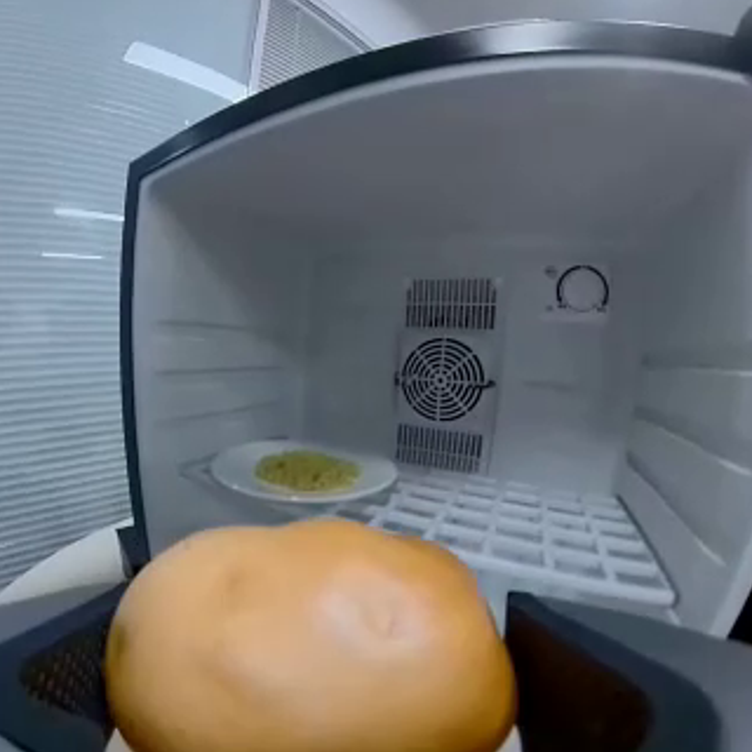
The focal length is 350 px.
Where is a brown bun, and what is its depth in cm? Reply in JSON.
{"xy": [309, 680], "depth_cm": 6.3}
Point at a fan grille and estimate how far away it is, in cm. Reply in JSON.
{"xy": [445, 379], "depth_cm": 32.6}
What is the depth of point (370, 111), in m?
0.144
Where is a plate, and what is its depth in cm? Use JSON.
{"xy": [236, 464], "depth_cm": 29.6}
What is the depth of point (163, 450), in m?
0.284
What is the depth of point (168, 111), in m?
0.670
